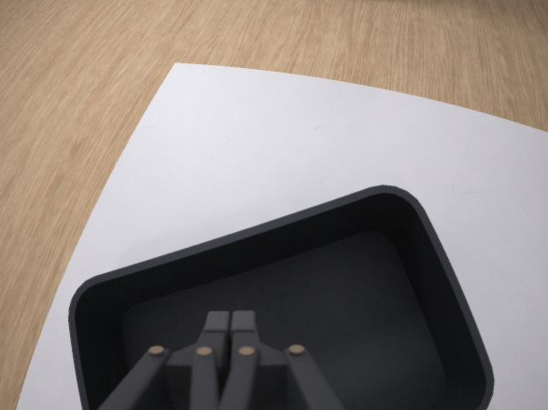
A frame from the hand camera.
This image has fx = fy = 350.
quick check: the spot at [296, 204] left or right of the tool tip
a: right b: left
a
Which vertical way does the arm shift, in its camera's picture, to aim straight at the spot at [296, 204]?
a: down b: up
b
Find the gripper displacement, left-right and up-down in the camera view, that aligns it with the spot at [542, 132].
a: 29.3 centimetres to the left / 10.1 centimetres up b: 29.3 centimetres to the left / 10.1 centimetres down c: 29.3 centimetres to the right / 10.1 centimetres up d: 29.3 centimetres to the right / 10.1 centimetres down
c
Side offset from my fingertips to the bin at [312, 294]?
a: 4.9 centimetres to the right b: 4.9 centimetres to the left
a
